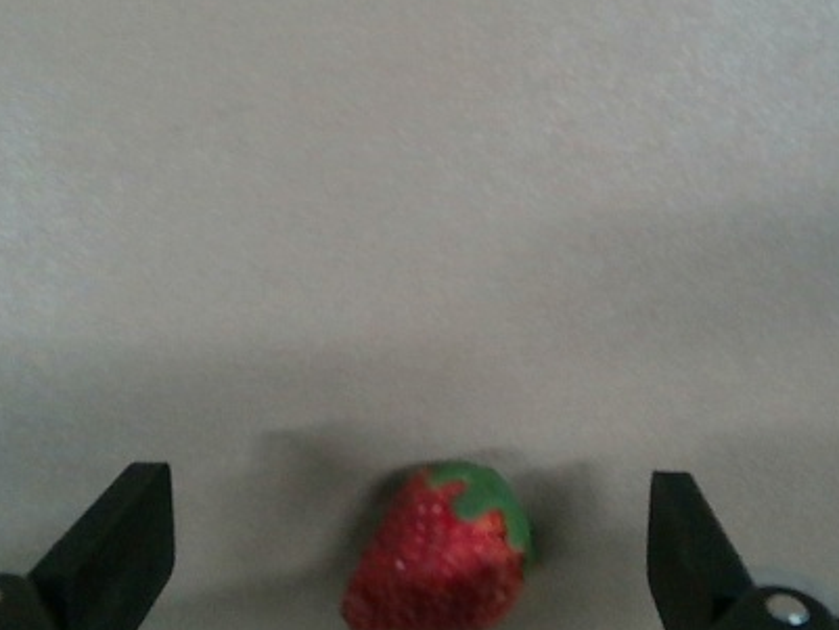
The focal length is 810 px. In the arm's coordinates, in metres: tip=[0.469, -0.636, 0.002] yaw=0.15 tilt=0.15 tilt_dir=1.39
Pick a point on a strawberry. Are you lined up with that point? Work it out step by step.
Strawberry: pixel (448, 551)
Spot straight below the gripper: (411, 516)
Gap right in the image ~ 0.007 m
Gap up in the image ~ -0.003 m
Image right, in the arm's axes = (cos(yaw), sin(yaw)) = (cos(0.15), sin(0.15)) = (0.989, 0.149)
Image up, in the arm's axes = (-sin(yaw), cos(yaw)) = (-0.149, 0.989)
Move = gap right * image right + gap up * image up = 0.007 * (0.989, 0.149) + (-0.003) * (-0.149, 0.989) = (0.007, -0.002) m
New position = tip + move = (0.469, -0.636) + (0.007, -0.002) = (0.476, -0.638) m
Distance to move = sqrt(0.007**2 + (-0.002)**2) = 0.007 m
Lined up (within 0.02 m)? 0.007 < 0.02, so yes
